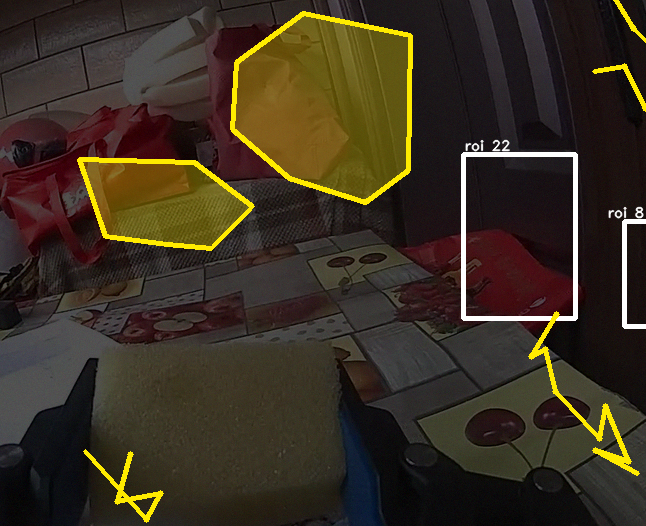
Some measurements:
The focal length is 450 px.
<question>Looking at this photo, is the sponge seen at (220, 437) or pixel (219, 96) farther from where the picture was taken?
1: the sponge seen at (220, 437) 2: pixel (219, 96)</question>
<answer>2</answer>
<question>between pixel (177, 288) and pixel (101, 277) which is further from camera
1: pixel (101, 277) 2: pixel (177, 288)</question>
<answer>1</answer>
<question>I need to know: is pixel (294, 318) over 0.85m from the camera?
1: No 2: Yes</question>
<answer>1</answer>
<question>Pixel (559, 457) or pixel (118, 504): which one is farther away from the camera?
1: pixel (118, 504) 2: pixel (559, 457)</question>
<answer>2</answer>
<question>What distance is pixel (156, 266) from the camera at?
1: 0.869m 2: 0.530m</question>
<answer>1</answer>
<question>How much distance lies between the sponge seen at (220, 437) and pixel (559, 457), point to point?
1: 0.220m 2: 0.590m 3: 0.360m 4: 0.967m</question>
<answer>1</answer>
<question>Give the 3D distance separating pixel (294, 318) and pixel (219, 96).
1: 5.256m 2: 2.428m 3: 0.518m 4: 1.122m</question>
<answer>3</answer>
